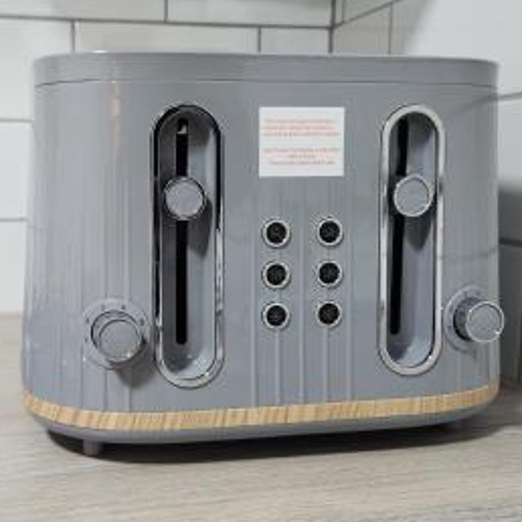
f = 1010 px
I'd like to know the width of the gray toaster at (x=257, y=243).

0.273m wide.

Is the chrome trim strip at (x=436, y=235)'s width bigger than 0.061m?

No.

The chrome trim strip at (x=436, y=235) length?

I'd put the chrome trim strip at (x=436, y=235) at 0.160m.

Give me the depth of the gray toaster at (x=257, y=243).

0.585m from the camera.

Could you tell me how long the wooden base trim of toaster at (x=259, y=413) is in the real world?

Roughly 0.271m at its longest.

